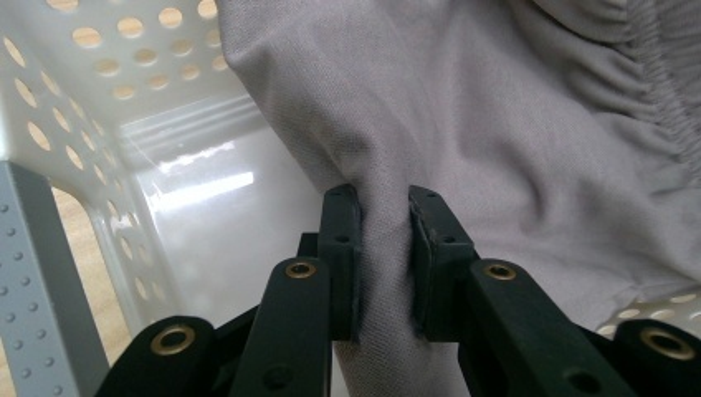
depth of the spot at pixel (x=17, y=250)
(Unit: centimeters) 7.6cm or so.
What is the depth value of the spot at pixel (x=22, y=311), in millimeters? I'd estimate 73mm.
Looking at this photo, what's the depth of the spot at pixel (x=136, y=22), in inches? Approximately 5.1in.
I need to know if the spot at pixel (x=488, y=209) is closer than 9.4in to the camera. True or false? True
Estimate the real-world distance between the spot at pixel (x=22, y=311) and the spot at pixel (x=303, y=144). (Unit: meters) Around 0.072m, point to point.
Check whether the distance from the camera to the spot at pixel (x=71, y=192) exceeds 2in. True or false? True
